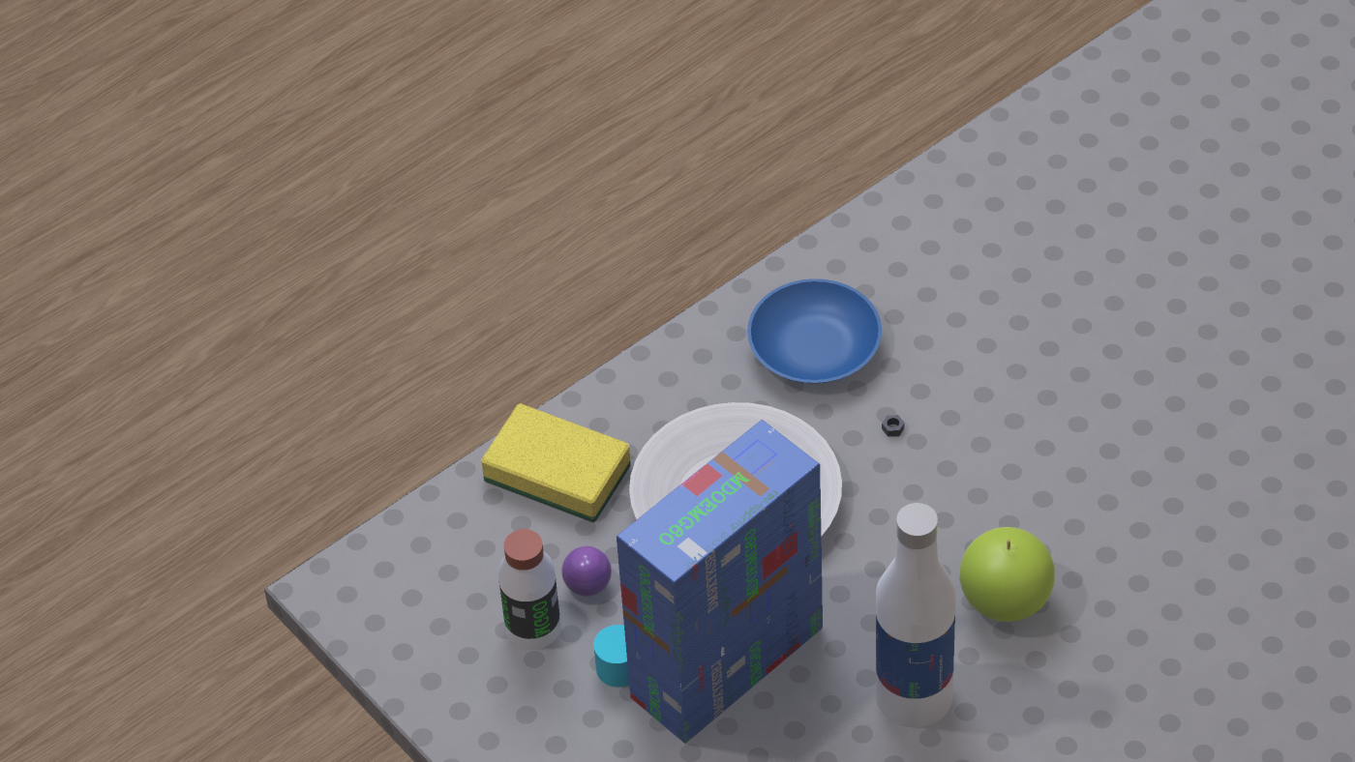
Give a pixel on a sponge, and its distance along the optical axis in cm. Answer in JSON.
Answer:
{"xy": [556, 462], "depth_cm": 308.9}

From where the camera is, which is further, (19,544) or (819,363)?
(19,544)

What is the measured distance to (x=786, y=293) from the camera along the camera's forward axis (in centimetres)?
320.5

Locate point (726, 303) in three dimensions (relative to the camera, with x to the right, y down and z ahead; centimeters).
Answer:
(4.1, -6.6, 322.5)

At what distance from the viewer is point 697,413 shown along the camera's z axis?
10.254ft

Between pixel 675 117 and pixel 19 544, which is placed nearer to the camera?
pixel 19 544

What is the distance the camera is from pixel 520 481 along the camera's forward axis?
121.61 inches

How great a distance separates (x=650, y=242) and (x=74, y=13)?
777 mm

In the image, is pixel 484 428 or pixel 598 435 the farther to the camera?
pixel 484 428

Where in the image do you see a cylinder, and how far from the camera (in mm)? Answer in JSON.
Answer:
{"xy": [612, 656], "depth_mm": 2963}

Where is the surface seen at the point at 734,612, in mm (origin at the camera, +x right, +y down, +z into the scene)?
(43, 175, 2880)

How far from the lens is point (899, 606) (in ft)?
9.310

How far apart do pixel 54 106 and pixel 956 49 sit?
1.039 m

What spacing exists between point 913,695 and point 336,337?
4.522 ft

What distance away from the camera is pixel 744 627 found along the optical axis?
9.540 feet

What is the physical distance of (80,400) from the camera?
4103 mm

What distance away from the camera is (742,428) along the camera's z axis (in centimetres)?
312.4

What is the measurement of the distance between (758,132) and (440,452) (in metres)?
0.562

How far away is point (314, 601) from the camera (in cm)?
304.7
